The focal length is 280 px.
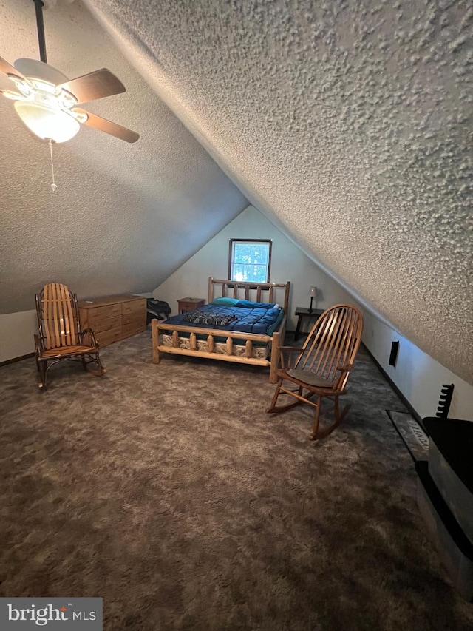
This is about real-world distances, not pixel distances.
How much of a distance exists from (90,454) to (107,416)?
0.50m

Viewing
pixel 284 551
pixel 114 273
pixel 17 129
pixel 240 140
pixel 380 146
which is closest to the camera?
pixel 380 146

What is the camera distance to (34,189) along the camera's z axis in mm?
2203

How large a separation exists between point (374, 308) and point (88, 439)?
2.55m

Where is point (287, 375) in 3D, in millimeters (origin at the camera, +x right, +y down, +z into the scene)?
(453, 528, 2445)

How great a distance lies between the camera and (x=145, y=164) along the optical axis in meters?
2.67

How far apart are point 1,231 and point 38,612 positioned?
258cm

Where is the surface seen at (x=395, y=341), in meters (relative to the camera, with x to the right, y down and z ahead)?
(1.80, 0.29, 3.15)

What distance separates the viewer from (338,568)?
4.27ft

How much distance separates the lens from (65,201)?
2492mm

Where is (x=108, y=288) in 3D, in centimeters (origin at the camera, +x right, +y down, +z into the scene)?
(-217, -45, 468)

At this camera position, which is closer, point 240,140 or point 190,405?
point 240,140

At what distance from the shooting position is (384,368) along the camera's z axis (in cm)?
352

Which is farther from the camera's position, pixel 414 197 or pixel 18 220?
pixel 18 220

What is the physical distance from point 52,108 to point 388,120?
1699 millimetres

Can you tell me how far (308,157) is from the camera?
648 millimetres

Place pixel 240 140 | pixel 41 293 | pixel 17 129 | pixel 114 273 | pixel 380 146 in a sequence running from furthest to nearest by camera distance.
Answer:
pixel 114 273, pixel 41 293, pixel 17 129, pixel 240 140, pixel 380 146

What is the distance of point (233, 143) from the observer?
1.17 m

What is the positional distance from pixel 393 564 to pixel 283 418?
1258 mm

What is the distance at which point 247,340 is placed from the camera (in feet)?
10.9

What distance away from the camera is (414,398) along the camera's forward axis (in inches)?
103

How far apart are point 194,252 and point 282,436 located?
4369 mm
